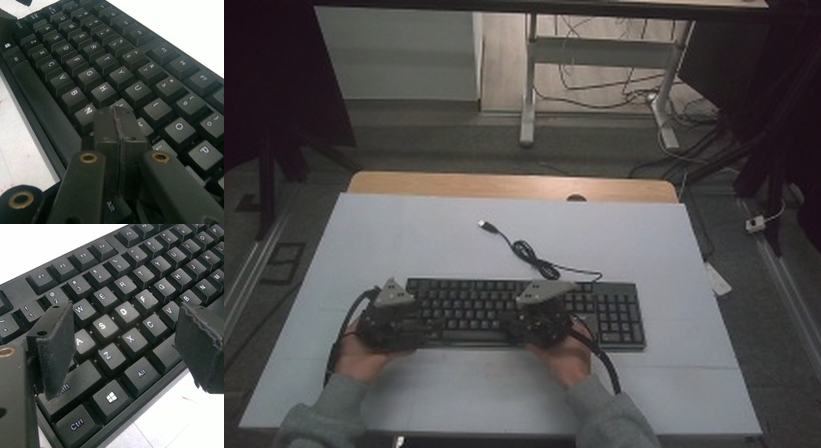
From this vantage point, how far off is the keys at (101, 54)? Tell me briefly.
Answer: Depth: 17.1 cm.
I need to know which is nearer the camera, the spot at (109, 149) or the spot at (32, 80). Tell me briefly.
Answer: Pretty sure it's the spot at (109, 149).
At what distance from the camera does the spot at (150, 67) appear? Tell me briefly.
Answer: I'd estimate 15.7 cm.
